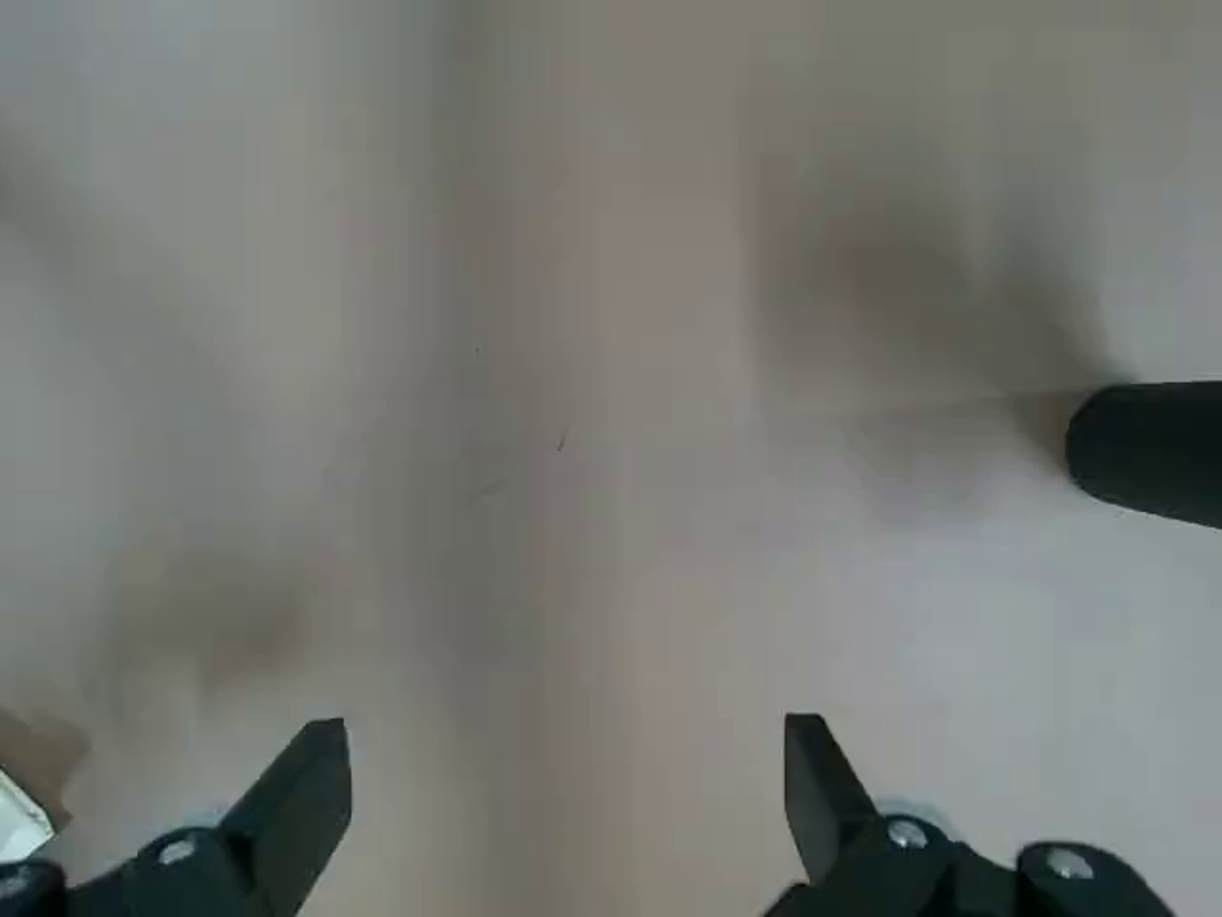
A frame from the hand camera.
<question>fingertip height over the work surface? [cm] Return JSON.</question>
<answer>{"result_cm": 44.0}</answer>
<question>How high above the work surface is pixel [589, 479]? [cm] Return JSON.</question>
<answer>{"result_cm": 0.0}</answer>
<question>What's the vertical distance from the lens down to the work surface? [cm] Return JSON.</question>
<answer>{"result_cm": 59.0}</answer>
